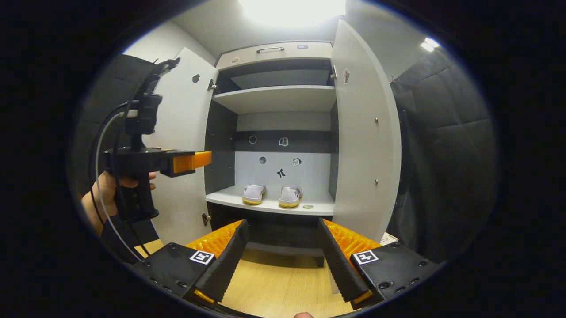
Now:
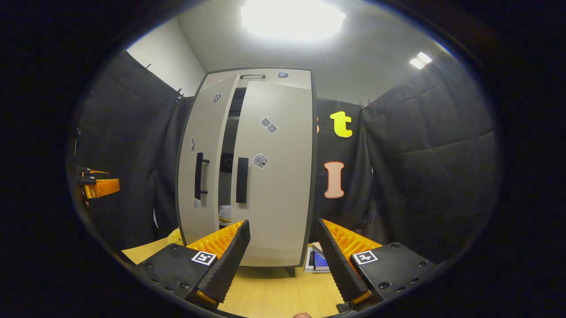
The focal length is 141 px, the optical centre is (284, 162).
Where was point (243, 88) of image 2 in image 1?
[262, 62]
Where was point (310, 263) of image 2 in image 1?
hidden
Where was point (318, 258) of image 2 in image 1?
hidden
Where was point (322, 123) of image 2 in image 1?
hidden
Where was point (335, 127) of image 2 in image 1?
hidden
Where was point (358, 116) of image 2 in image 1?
hidden
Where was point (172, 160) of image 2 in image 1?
hidden
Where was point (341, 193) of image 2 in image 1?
hidden
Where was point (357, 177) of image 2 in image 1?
hidden
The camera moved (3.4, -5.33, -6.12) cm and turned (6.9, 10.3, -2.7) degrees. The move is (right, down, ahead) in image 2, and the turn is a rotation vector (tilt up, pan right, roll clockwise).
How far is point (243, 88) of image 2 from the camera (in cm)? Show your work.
Same point in image 1: (262, 62)
Lens distortion: too large to triangulate
Depth by eye ≈ 50.9 cm
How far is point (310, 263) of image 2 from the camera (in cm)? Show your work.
Same point in image 1: hidden, so can't triangulate
Depth by eye ≈ 50.0 cm
